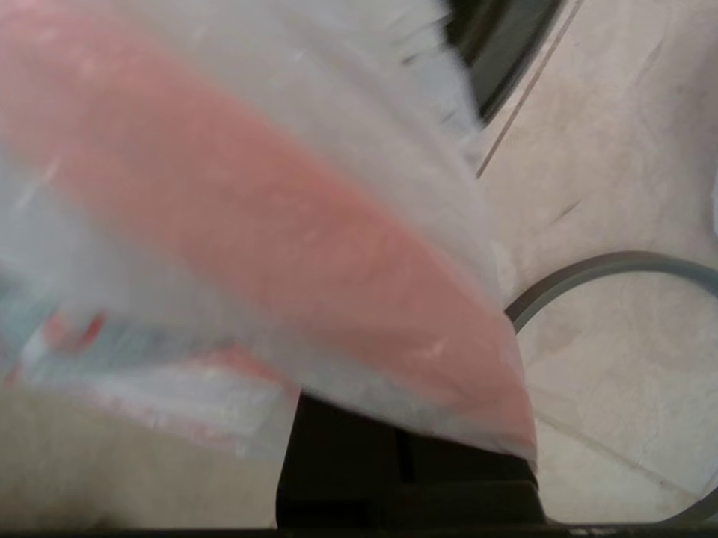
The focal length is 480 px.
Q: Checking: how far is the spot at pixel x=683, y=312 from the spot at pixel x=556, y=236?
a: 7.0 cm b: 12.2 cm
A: b
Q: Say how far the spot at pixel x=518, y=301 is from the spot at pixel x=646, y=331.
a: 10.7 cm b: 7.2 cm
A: a
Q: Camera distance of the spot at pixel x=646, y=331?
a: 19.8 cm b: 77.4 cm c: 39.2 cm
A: c
